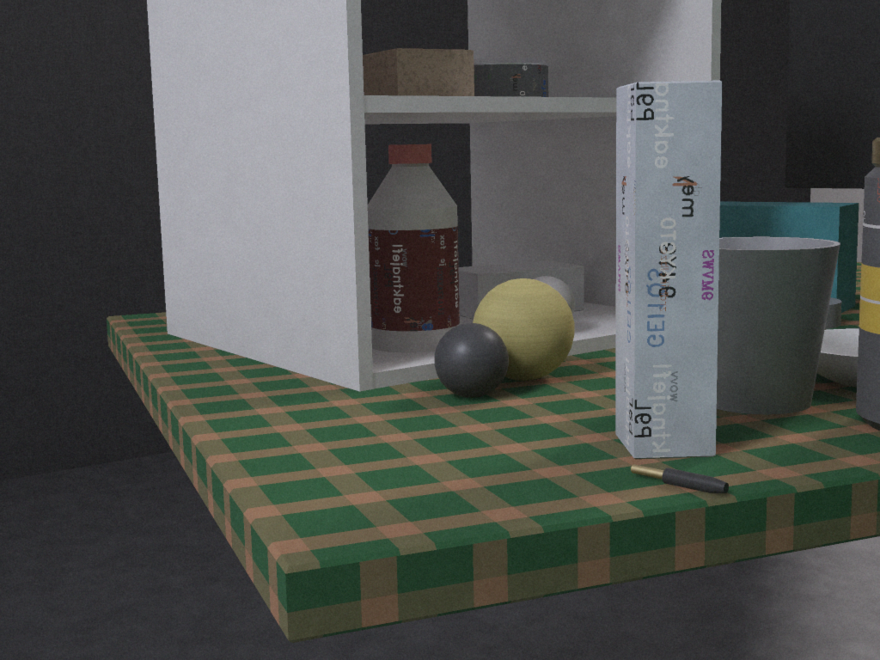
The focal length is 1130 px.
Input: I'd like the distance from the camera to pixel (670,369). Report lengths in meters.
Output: 0.538 metres.
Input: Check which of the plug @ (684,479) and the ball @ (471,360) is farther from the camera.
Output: The ball.
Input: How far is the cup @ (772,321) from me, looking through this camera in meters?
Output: 0.612 metres.
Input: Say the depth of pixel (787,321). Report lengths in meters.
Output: 0.612 metres.
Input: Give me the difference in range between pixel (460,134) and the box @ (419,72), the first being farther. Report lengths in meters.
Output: 2.882 metres.
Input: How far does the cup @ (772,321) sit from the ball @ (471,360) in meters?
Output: 0.170 metres.
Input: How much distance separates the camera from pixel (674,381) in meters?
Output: 0.539 metres.
